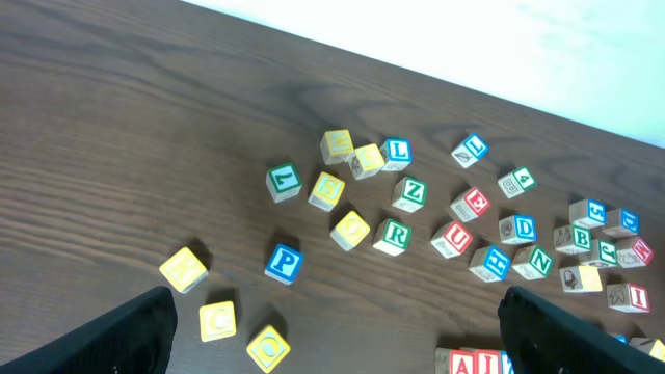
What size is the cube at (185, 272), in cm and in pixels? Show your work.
Physical span ≈ 3.4 cm
Edge pixels: (172, 257), (195, 284)
Span in the image = √((195 − 172)² + (284 − 257)²) = 35 px
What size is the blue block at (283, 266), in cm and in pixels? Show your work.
Physical span ≈ 3.3 cm
Edge pixels: (277, 279), (292, 249)
Span in the image = √((292 − 277)² + (279 − 249)²) = 34 px
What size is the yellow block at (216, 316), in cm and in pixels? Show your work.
Physical span ≈ 3.0 cm
Edge pixels: (215, 303), (219, 337)
Span in the image = √((219 − 215)² + (337 − 303)²) = 34 px
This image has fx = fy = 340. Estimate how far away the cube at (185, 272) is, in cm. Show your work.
Distance = focal length × physical span ÷ span in the image = 340 × 3.4 ÷ 35 = 33.0 cm
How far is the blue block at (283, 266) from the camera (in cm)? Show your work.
Distance = focal length × physical span ÷ span in the image = 340 × 3.3 ÷ 34 = 33.0 cm
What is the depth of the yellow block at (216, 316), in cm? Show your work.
Distance = focal length × physical span ÷ span in the image = 340 × 3.0 ÷ 34 = 30.0 cm
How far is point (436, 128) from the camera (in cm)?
48.6
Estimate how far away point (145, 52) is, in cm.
41.5
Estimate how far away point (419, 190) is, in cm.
40.6
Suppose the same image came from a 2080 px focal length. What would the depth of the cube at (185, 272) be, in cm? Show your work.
Distance = focal length × physical span ÷ span in the image = 2080 × 3.4 ÷ 35 = 202.1 cm
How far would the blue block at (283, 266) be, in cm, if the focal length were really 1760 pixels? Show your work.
Distance = focal length × physical span ÷ span in the image = 1760 × 3.3 ÷ 34 = 170.8 cm
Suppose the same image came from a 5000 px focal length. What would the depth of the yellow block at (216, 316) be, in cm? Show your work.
Distance = focal length × physical span ÷ span in the image = 5000 × 3.0 ÷ 34 = 441.2 cm
